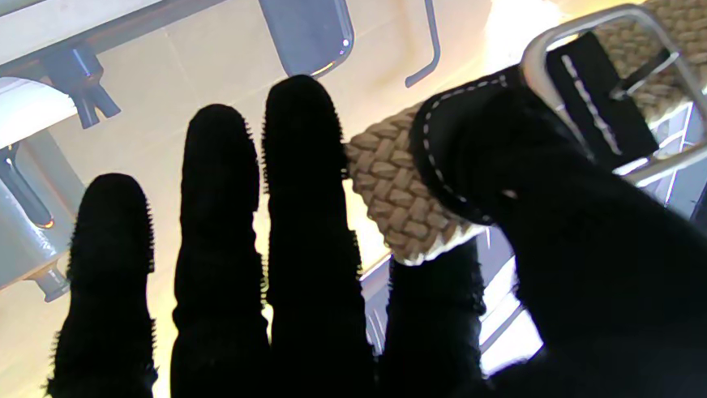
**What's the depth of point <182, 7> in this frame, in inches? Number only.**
12.4

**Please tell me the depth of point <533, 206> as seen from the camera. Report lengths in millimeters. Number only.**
71

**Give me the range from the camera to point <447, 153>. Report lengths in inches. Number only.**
3.7

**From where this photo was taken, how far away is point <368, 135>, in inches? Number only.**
4.0

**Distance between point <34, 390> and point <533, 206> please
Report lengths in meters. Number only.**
0.408

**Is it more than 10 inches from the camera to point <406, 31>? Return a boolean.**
true

